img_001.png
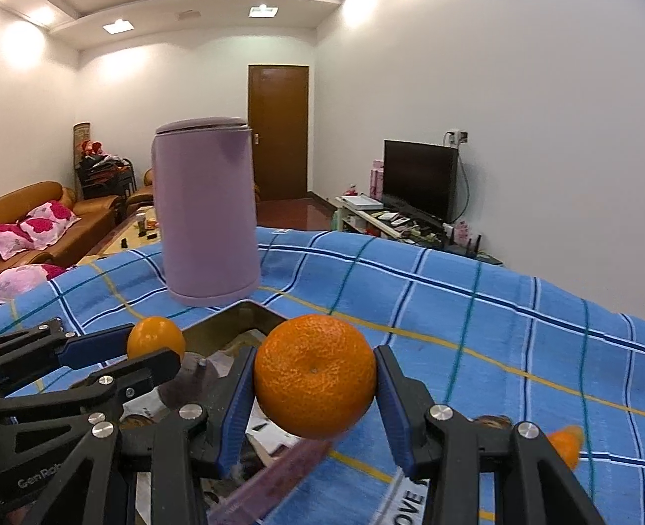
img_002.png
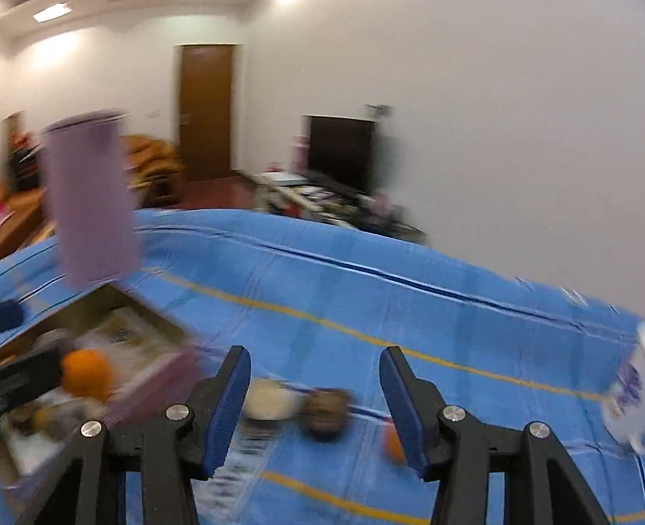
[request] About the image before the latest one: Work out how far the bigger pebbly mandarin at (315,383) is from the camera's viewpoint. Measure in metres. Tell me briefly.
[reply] Roughly 0.09 m from the viewpoint.
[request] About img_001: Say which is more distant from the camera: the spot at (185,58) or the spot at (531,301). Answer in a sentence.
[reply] My answer is the spot at (185,58).
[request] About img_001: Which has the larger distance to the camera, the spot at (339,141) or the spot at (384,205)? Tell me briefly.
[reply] Looks like the spot at (339,141).
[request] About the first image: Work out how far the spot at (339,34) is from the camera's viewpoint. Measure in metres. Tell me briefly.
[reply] Roughly 2.92 m.
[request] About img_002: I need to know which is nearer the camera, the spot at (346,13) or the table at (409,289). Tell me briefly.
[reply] The table at (409,289).
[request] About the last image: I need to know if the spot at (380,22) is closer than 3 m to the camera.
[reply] Yes
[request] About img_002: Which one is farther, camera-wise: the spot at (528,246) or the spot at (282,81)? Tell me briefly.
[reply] Farther: the spot at (282,81)
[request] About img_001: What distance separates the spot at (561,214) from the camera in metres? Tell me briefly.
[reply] Roughly 1.05 m.
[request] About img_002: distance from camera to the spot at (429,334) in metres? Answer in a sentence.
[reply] It's roughly 0.29 m from the lens.
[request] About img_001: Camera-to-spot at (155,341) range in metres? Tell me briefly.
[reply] Roughly 0.15 m.
